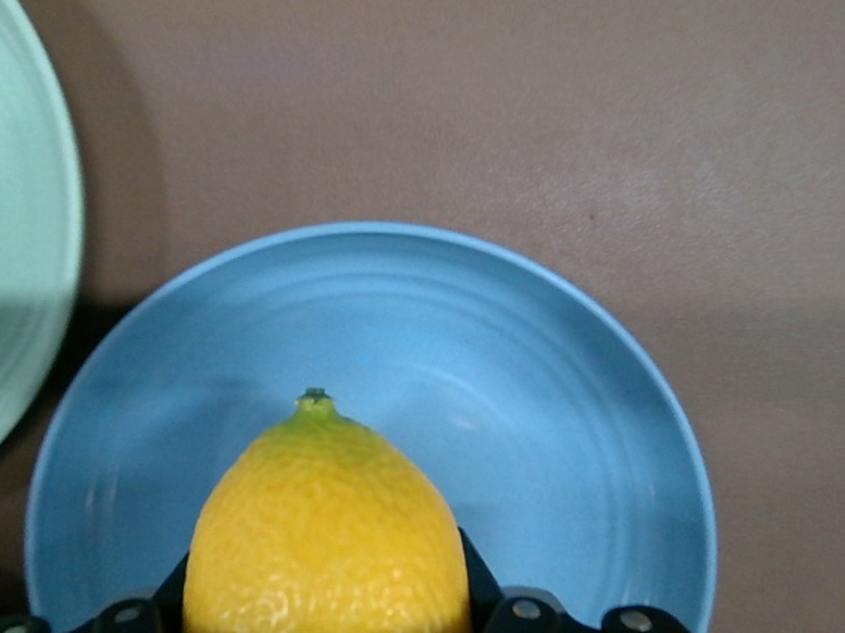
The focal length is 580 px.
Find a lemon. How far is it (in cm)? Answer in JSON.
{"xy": [327, 577], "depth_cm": 10.8}
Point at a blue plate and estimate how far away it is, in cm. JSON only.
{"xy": [548, 430], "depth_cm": 17.6}
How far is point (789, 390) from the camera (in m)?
0.183
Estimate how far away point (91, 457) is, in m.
0.170
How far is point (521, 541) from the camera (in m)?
0.181
